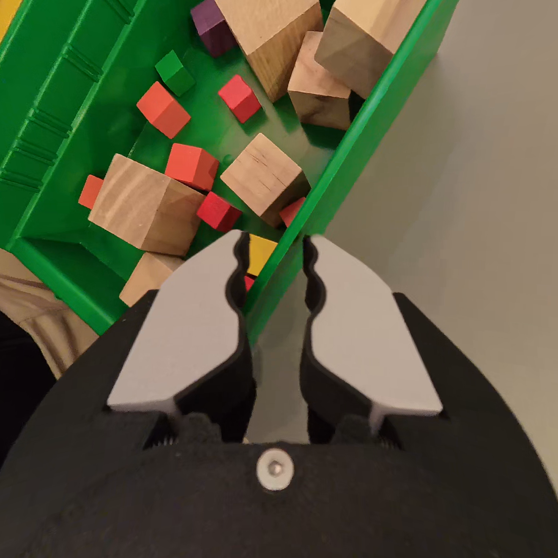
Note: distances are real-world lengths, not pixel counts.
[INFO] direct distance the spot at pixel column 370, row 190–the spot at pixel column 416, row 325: 6 inches.
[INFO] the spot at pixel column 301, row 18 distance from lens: 7 inches.
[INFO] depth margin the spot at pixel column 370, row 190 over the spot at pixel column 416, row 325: 5 inches.
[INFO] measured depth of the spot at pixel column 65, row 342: 13 inches.
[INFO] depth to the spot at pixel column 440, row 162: 8 inches.
